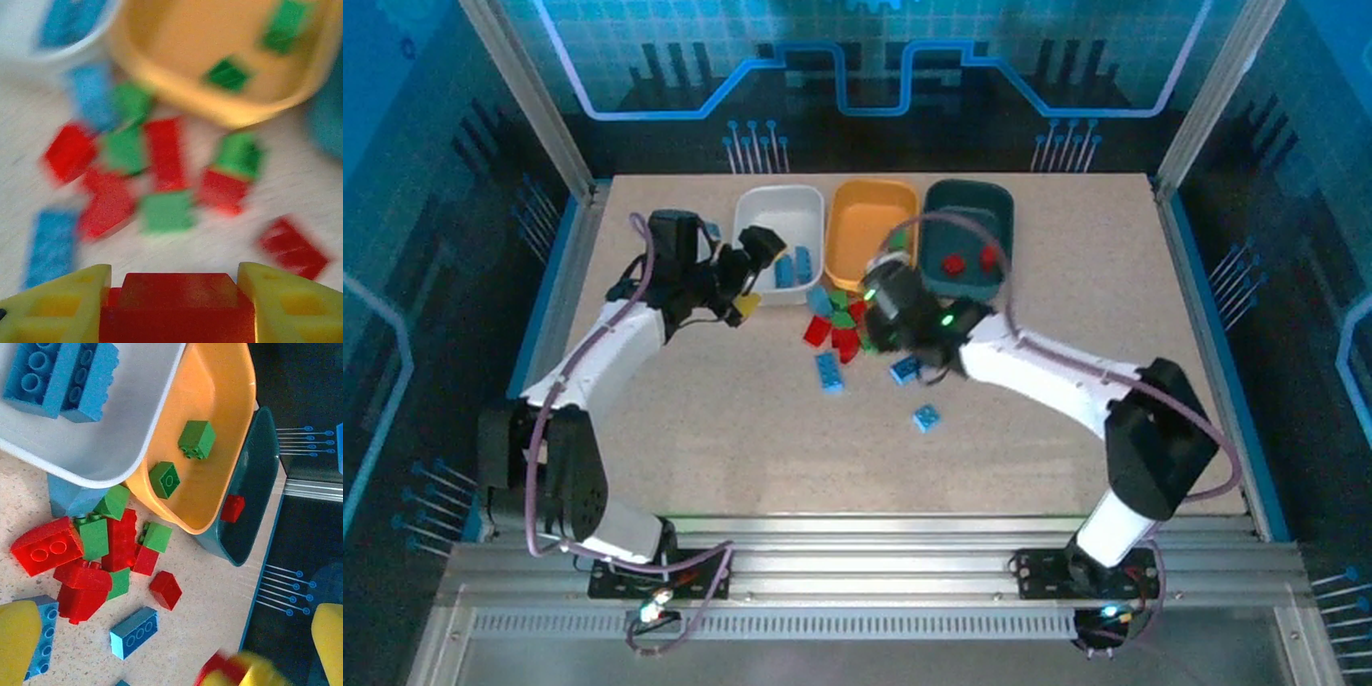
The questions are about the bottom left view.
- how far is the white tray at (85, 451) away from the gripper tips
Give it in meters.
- 0.191 meters
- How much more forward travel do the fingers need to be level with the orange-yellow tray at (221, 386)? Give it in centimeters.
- 37.4 centimeters
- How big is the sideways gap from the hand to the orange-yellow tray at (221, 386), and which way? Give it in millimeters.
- right: 65 millimeters
